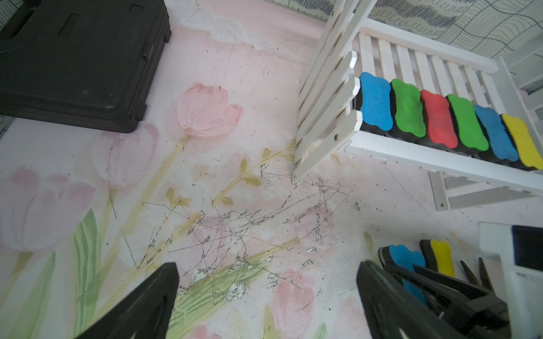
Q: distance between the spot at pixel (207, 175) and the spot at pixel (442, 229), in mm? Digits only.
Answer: 425
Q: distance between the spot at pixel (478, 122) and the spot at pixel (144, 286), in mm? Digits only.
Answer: 358
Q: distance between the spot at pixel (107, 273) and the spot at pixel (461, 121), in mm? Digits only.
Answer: 454
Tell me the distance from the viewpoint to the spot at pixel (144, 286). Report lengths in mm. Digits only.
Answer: 76
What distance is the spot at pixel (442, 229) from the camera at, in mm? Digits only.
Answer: 347
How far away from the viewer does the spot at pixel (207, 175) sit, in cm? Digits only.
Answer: 29.6
